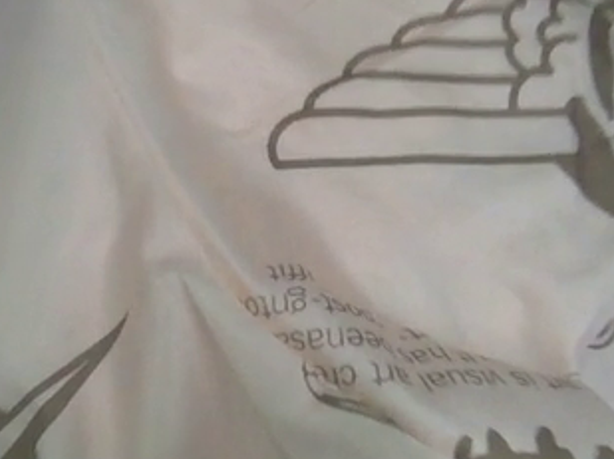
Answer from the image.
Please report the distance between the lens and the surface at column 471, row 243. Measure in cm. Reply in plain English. The range from the camera to the surface at column 471, row 243 is 17.9 cm.
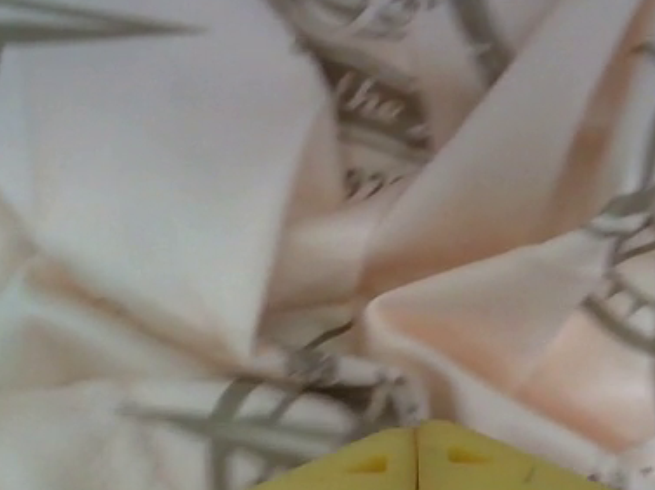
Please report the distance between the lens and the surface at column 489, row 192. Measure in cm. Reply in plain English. The range from the camera to the surface at column 489, row 192 is 12.0 cm.
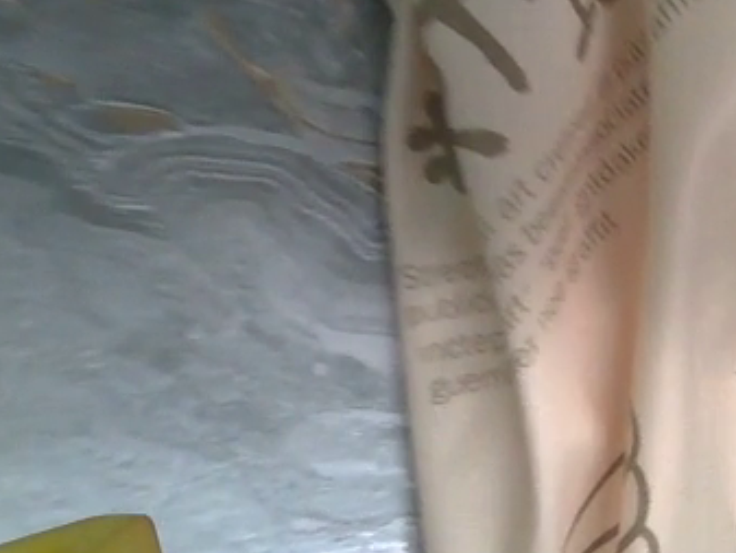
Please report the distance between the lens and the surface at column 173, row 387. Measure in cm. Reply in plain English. The range from the camera to the surface at column 173, row 387 is 15.7 cm.
